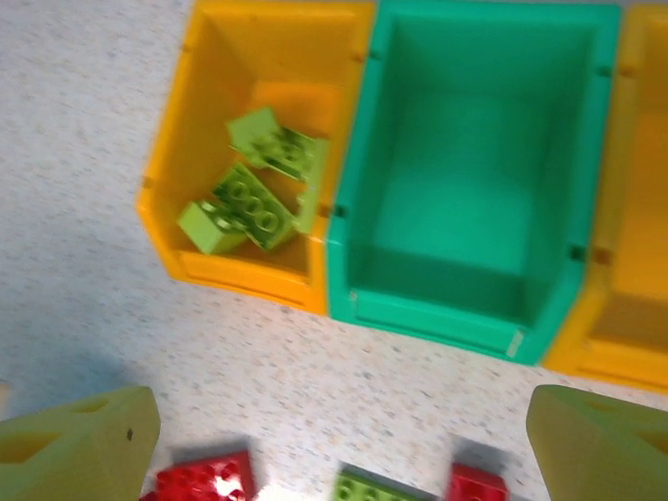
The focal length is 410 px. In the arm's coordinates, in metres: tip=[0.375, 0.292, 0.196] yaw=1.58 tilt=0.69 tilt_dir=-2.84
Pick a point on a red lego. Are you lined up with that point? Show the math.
Red lego: pixel (472, 484)
Spot straight below the gripper: (405, 360)
Error right in the picture ≈ 0.037 m
Error up in the picture ≈ -0.068 m
Picture right, in the arm's axes = (cos(yaw), sin(yaw)) = (cos(1.58), sin(1.58)) = (-0.009, 1.000)
Picture up, in the arm's axes = (-sin(yaw), cos(yaw)) = (-1.000, -0.009)
Move = error right × picture right + error up × picture up = 0.037 × (-0.009, 1.000) + (-0.068) × (-1.000, -0.009) = (0.068, 0.038) m
New position = tip + move = (0.375, 0.292) + (0.068, 0.038) = (0.443, 0.330) m
Distance to move = √(0.068² + 0.038²) = 0.078 m
Lined up (within 0.02 m)? 0.078 ≥ 0.02, so no
